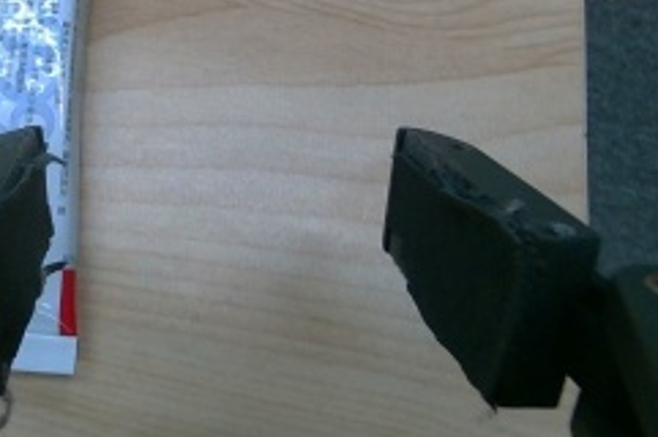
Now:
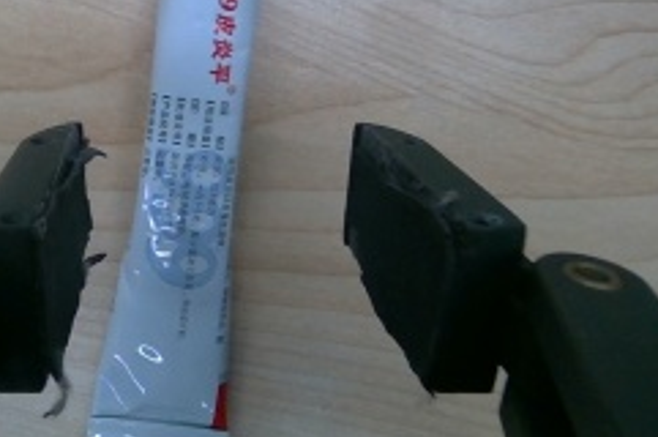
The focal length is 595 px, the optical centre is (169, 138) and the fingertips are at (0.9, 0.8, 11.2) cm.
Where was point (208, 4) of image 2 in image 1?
out of view
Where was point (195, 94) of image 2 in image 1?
out of view
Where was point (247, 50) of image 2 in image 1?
out of view
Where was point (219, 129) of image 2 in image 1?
out of view
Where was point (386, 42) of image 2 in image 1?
out of view
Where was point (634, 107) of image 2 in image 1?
[446, 5]
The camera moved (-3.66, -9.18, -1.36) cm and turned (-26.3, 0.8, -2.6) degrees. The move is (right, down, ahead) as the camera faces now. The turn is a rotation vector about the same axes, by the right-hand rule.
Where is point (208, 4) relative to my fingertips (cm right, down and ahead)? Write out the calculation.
Match in image 1: out of view, so can't triangulate
Estimated depth ~ 11.9 cm
Right of the camera = (x - centre x) * depth / focal length = (208 - 169) * 11.9 / 595 = 0.8 cm
Down from the camera = (y - centre y) * depth / focal length = (4 - 138) * 11.9 / 595 = -2.7 cm
Offset = (right, down, depth) - fingertips = (0.8, -2.7, 11.9) - (0.9, 0.8, 11.2) = (-0.1, -3.5, 0.7) cm
If I closed now, would that point be between the fingertips? no
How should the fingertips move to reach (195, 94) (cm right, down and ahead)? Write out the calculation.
Match in image 1: out of view, so can't triangulate
Estimated depth ~ 12.2 cm
Right of the camera = (x - centre x) * depth / focal length = (195 - 169) * 12.2 / 595 = 0.5 cm
Down from the camera = (y - centre y) * depth / focal length = (94 - 138) * 12.2 / 595 = -0.9 cm
Offset = (right, down, depth) - fingertips = (0.5, -0.9, 12.2) - (0.9, 0.8, 11.2) = (-0.4, -1.7, 1.0) cm
If I closed now, would that point be between the fingertips? maybe
